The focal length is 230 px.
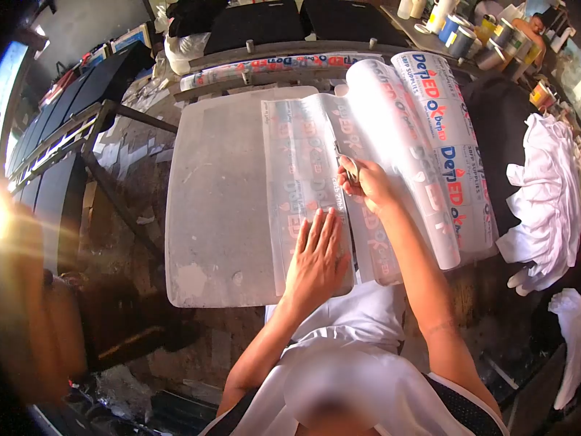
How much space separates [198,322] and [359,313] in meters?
0.99

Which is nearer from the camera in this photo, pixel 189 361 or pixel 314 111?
pixel 314 111

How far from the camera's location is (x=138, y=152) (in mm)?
1413

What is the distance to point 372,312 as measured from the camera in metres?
0.55

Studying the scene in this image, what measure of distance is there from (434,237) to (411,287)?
0.347 feet

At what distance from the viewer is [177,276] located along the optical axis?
43.6 cm

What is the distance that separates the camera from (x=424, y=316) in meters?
0.34

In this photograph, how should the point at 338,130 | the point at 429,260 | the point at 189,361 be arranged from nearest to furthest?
the point at 429,260 → the point at 338,130 → the point at 189,361

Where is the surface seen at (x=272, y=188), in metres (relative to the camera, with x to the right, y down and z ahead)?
(-0.039, -0.063, 0.479)

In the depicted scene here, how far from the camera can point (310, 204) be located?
0.47 m

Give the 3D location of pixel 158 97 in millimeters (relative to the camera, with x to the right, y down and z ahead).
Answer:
(-1252, -1089, 1595)

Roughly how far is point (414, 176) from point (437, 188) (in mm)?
50

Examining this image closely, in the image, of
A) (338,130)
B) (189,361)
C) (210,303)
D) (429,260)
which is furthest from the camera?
(189,361)

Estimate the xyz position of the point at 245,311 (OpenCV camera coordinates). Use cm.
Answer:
(-25.5, 51.8, 115.9)

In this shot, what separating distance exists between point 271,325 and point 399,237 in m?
0.28

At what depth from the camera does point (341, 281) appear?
0.41 meters

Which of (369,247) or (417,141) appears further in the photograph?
(369,247)

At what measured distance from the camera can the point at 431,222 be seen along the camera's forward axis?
1.106ft

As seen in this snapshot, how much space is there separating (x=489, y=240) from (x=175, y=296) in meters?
0.70

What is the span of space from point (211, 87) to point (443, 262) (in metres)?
0.82

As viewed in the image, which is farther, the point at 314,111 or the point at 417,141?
the point at 314,111

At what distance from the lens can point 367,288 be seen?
58.4cm

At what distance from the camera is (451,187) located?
38.2 centimetres
